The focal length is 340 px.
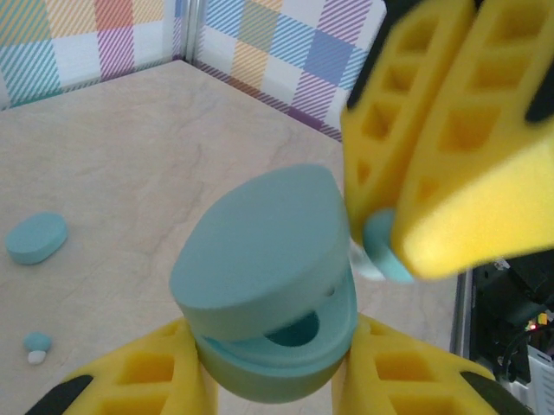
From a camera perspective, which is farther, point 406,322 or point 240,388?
point 406,322

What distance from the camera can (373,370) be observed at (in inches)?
2.47

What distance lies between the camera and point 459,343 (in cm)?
41.7

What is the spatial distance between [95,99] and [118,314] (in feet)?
1.388

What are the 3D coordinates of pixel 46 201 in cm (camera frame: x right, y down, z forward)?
(-27.5, -0.9, 41.0)

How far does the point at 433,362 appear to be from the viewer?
64mm

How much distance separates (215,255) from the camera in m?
0.074

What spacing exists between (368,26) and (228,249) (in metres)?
0.710

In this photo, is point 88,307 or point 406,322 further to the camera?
point 406,322

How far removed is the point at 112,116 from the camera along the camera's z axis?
1.868ft

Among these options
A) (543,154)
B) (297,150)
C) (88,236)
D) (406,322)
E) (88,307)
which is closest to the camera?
(543,154)

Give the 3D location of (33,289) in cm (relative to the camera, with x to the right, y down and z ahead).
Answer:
(-23.5, 7.9, 33.1)

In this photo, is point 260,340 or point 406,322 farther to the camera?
point 406,322

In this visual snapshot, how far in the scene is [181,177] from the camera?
0.505 meters

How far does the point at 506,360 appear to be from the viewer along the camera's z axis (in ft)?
1.334

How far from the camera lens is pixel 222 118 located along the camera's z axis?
0.657 metres

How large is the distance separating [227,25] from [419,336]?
0.746 m

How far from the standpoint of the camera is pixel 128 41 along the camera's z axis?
0.683 metres

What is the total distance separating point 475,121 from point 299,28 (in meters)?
0.740

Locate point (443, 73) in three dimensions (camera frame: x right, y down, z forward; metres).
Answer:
(0.040, -0.032, 0.079)

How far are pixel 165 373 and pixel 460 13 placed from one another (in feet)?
0.341

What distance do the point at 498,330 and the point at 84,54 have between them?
79.1 centimetres

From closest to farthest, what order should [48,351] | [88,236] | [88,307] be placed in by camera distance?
1. [48,351]
2. [88,307]
3. [88,236]
